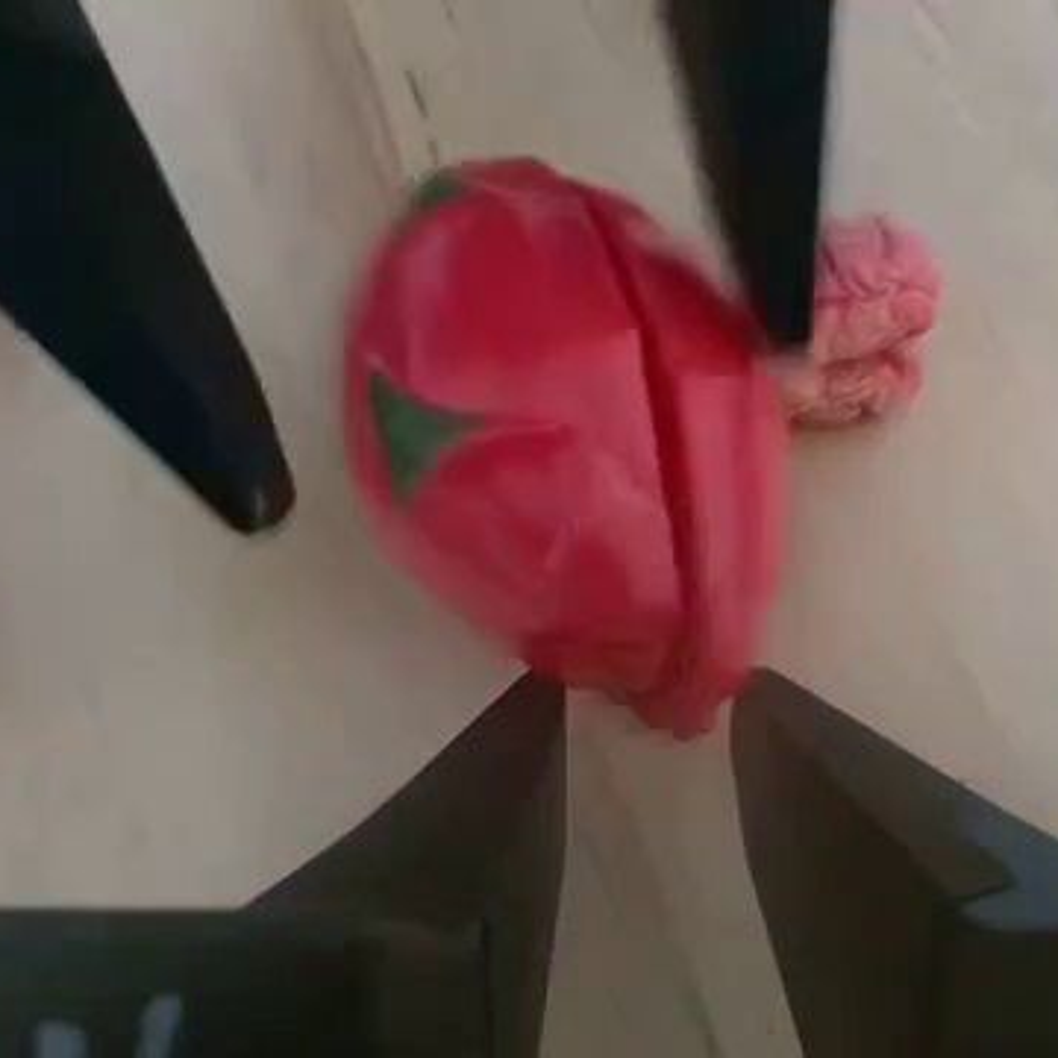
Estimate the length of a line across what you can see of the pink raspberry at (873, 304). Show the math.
True size ~ 2.6 cm
Edge pixels: (836, 426), (898, 227)
Size in pixels = sqrt((898 - 836)**2 + (426 - 227)**2) = 208 px
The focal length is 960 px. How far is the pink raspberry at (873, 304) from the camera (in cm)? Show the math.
Depth = focal length * true size / size in pixels = 960 * 2.6 / 208 = 12.0 cm
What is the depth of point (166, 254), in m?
0.09
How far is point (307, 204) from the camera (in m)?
0.15
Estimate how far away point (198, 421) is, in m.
0.09
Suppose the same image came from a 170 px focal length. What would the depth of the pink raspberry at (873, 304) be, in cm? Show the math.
Depth = focal length * true size / size in pixels = 170 * 2.6 / 208 = 2.1 cm
